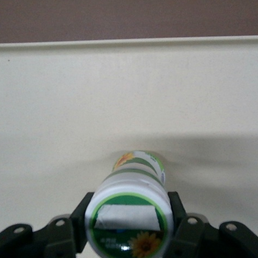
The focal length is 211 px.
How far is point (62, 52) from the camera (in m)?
0.21
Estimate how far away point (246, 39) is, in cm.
19.6
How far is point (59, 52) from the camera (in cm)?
21.2
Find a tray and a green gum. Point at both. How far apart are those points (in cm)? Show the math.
Tray: at (215, 94), depth: about 20.8 cm
Green gum: at (132, 182), depth: about 12.4 cm
Difference across the image: about 10.0 cm
Depth difference = 20.8 - 12.4 = 8.4 cm
Straight-line distance = sqrt(difference across the image^2 + depth difference^2) = sqrt(10.0^2 + 8.4^2) = 13.1 cm
